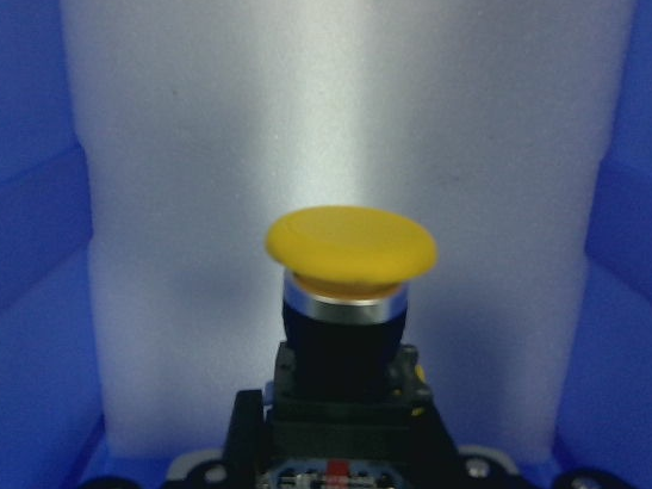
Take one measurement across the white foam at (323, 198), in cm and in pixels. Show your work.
True size ~ 16.8 cm
Endpoints: (93, 198), (590, 198)
Size in pixels = 590 - 93 = 497 px
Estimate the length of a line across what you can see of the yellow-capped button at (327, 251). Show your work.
True size ~ 4.2 cm
Endpoints: (267, 251), (436, 251)
Size in pixels = 436 - 267 = 169 px
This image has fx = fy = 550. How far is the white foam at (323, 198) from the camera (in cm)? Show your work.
Depth = focal length * true size / size in pixels = 550 * 16.8 / 497 = 18.6 cm
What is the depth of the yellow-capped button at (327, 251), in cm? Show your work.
Depth = focal length * true size / size in pixels = 550 * 4.2 / 169 = 13.7 cm
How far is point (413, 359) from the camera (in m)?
0.146
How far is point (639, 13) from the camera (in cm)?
16.4
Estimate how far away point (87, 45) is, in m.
0.176
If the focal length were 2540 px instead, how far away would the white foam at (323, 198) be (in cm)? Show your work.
Depth = focal length * true size / size in pixels = 2540 * 16.8 / 497 = 85.9 cm
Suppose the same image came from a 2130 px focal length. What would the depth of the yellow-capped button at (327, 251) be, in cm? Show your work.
Depth = focal length * true size / size in pixels = 2130 * 4.2 / 169 = 52.9 cm
